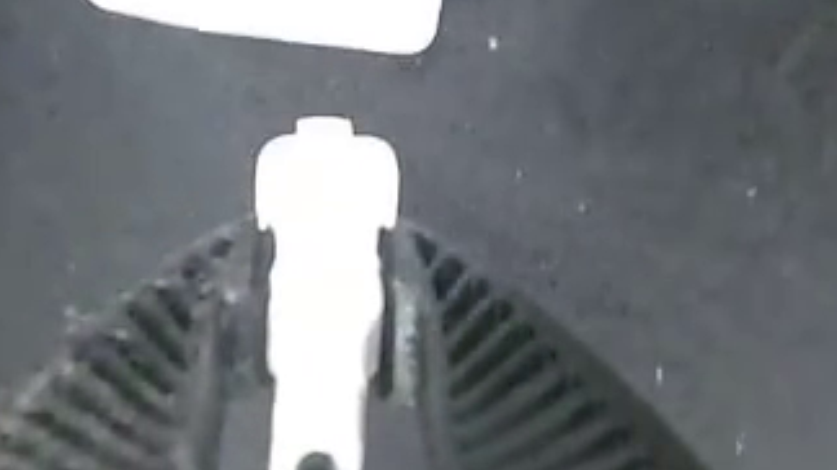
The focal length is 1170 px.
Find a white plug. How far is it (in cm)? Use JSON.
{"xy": [329, 262], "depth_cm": 12.6}
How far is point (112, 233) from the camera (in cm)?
19.4
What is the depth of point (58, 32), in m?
0.177
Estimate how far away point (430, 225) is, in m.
0.190
